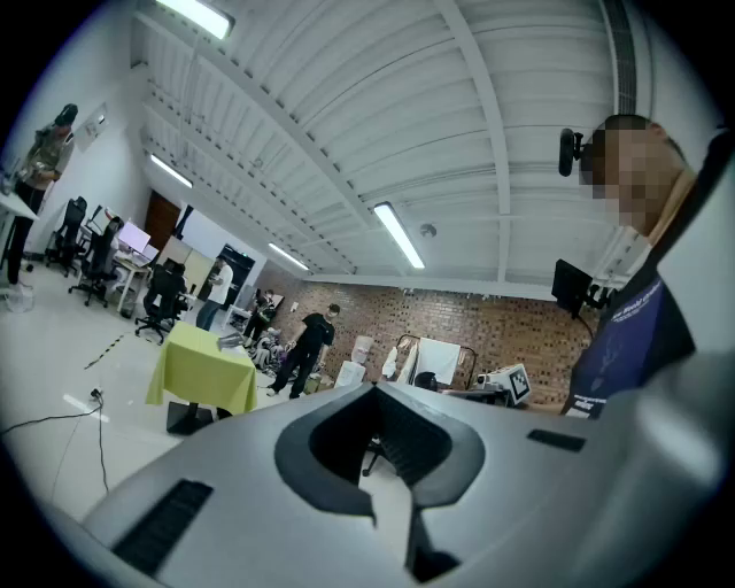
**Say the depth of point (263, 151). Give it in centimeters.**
around 177.8 cm

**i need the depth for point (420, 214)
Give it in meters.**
around 2.188 m

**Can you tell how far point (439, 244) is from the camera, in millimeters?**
around 2600 mm

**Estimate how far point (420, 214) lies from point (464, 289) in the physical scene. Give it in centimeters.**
around 143.9 cm

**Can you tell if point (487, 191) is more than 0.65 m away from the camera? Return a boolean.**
true

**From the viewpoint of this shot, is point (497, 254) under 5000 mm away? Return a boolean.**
true

